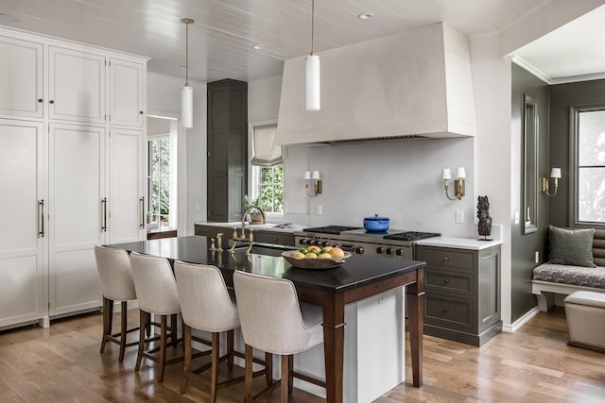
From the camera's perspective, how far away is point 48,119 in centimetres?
467

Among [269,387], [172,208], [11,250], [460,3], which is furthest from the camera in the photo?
[172,208]

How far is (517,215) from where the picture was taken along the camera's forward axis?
4566 millimetres

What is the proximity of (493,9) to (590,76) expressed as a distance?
2078mm

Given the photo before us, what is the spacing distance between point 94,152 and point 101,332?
1863mm

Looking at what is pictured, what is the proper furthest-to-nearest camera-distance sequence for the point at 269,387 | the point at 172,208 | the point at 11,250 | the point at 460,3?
the point at 172,208
the point at 11,250
the point at 460,3
the point at 269,387

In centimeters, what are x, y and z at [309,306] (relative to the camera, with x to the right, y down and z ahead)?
(4, 65, 294)

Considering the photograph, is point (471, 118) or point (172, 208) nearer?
point (471, 118)

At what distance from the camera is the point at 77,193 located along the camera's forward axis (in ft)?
16.1

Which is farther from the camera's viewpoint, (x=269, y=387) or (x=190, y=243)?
(x=190, y=243)

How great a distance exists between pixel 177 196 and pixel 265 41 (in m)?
2.82

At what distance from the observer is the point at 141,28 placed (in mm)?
4367

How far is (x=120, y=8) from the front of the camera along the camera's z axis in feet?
12.8

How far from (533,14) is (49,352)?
191 inches

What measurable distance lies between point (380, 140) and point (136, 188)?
2769 mm

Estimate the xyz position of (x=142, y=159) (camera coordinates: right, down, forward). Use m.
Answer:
(-1.82, -0.47, 5.42)

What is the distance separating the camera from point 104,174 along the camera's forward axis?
5102 millimetres

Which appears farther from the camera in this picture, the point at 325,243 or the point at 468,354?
the point at 325,243

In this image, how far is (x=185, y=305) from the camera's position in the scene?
2957mm

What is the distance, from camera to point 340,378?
2.48m

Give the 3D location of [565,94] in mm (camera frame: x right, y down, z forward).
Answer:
(2972, -1206, 5371)

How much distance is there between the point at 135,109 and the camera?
5332 mm

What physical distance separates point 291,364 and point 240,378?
35 cm
